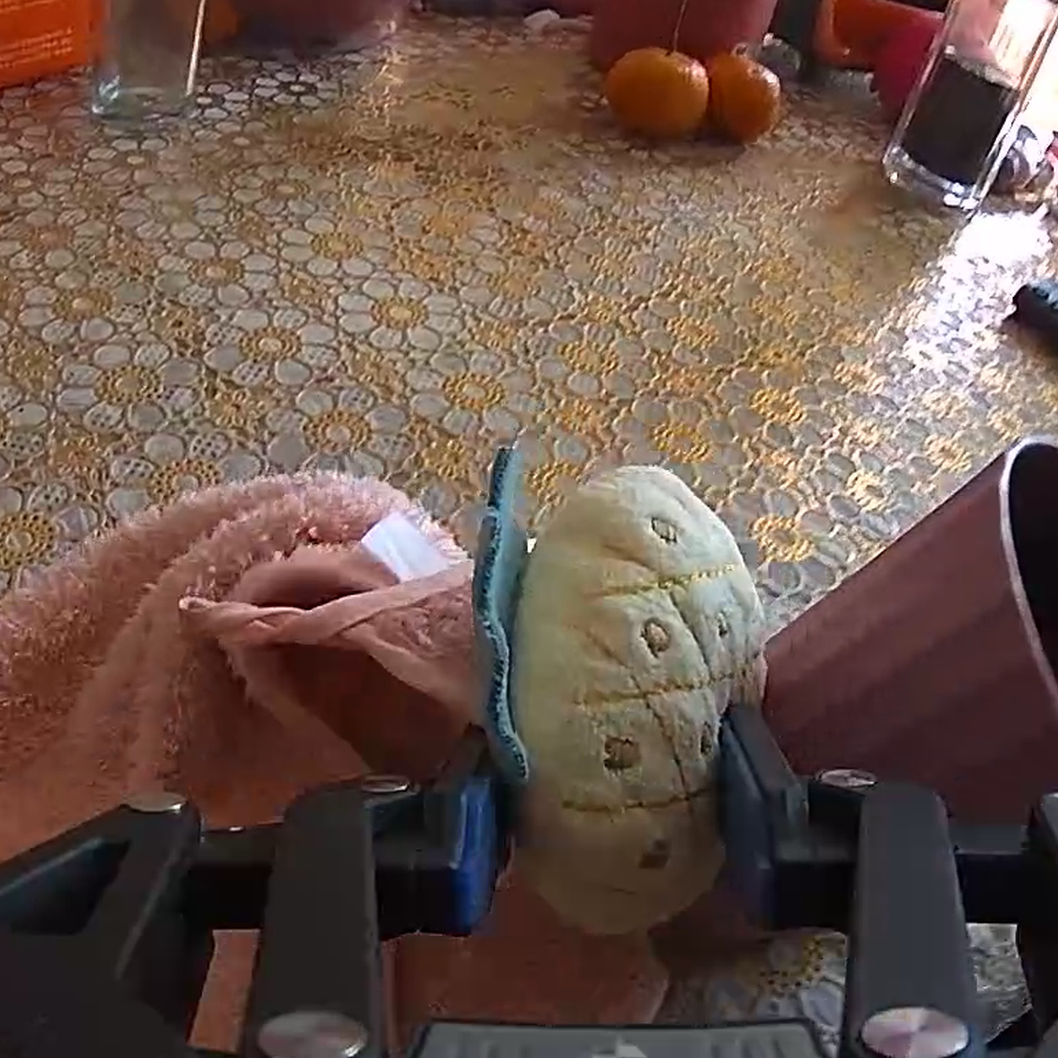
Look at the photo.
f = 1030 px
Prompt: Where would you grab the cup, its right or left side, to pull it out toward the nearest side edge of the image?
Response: Right

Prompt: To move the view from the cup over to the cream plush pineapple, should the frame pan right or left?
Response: Left

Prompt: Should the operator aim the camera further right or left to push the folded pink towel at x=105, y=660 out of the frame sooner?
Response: Right

